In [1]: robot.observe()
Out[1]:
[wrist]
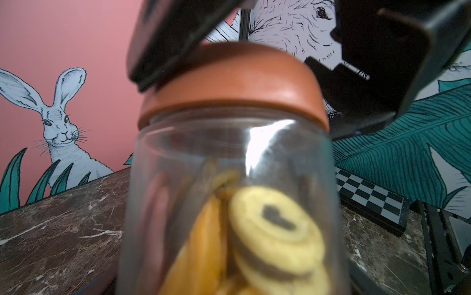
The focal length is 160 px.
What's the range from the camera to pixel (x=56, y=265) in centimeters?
29.1 cm.
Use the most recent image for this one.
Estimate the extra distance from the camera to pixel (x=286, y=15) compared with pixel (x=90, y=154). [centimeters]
13.9 cm.
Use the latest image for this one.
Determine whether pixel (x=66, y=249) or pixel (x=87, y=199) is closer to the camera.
Pixel (x=66, y=249).
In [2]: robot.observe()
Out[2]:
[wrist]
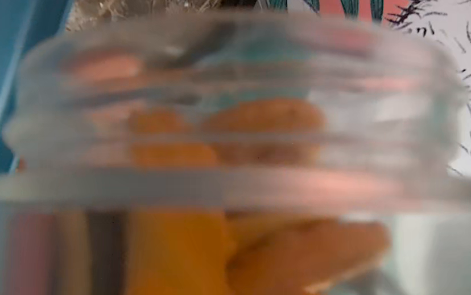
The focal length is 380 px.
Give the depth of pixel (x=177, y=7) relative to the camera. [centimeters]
29.3 cm.
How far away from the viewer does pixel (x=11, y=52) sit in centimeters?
15.9 cm.
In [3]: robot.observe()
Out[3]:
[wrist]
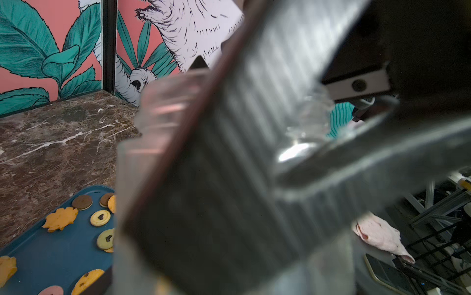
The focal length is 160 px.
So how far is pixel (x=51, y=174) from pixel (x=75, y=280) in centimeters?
23.1 cm.
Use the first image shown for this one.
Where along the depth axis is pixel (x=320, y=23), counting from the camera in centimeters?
55.7 cm.
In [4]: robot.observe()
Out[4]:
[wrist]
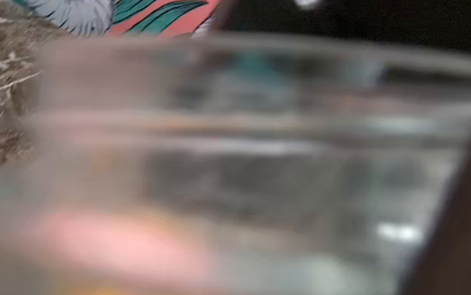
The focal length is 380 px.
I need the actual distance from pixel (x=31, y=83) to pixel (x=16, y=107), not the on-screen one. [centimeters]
5.4 cm.
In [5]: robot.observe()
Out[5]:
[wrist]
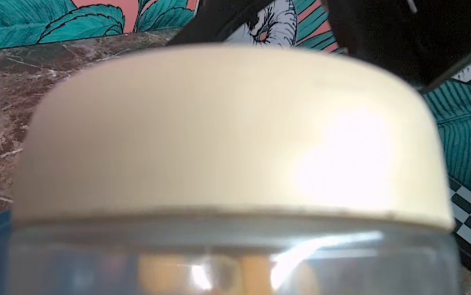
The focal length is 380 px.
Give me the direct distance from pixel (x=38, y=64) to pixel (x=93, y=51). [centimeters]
10.0 cm.
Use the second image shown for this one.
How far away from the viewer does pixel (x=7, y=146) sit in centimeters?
17.6 cm.
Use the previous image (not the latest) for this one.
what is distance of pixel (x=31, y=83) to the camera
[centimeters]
53.7 cm.
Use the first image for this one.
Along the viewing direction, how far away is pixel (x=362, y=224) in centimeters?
41.3 cm.
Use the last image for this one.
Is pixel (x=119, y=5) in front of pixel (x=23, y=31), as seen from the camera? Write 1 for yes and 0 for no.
0
